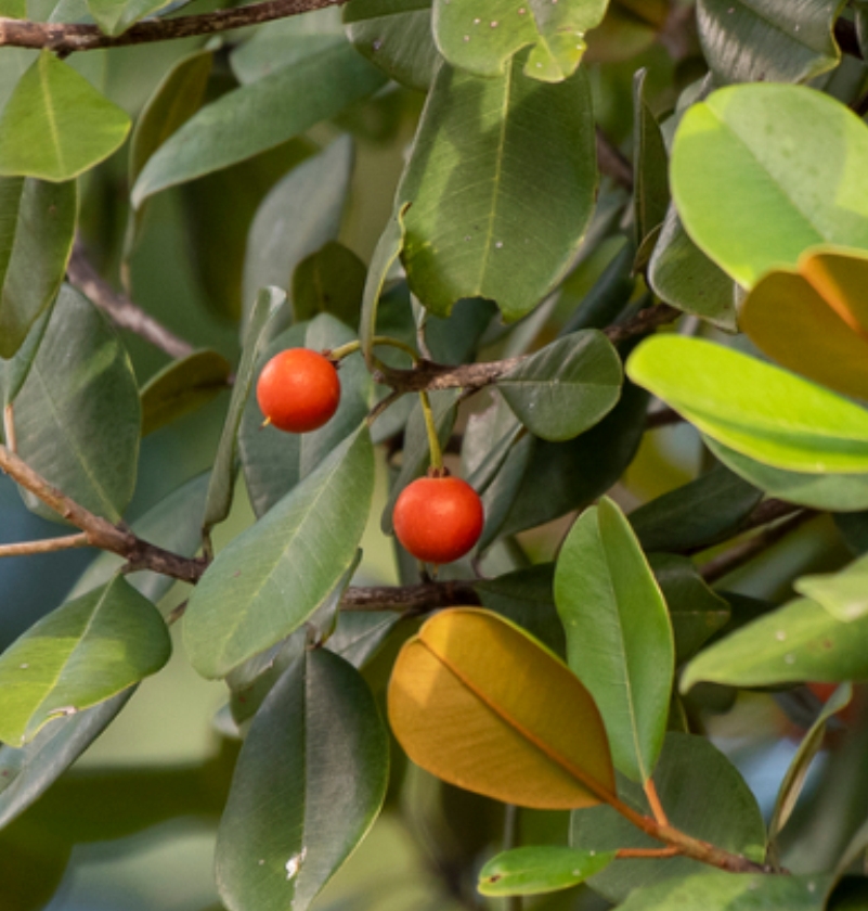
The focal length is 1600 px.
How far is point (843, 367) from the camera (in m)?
0.261
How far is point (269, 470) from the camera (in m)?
0.417
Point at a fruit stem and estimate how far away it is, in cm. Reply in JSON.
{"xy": [431, 433], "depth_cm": 36.3}
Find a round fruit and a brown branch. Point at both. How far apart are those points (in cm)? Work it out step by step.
Round fruit: pixel (438, 518), depth ≈ 35.6 cm
Brown branch: pixel (497, 369), depth ≈ 36.2 cm
Offset across the image ≈ 3.6 cm
Depth offset = 36.2 - 35.6 = 0.6 cm
Distance = √(offset across the image² + depth offset²) = √(3.6² + 0.6²) = 3.6 cm
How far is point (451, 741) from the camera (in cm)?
28.0
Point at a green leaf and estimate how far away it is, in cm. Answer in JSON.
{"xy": [618, 633], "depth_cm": 30.5}
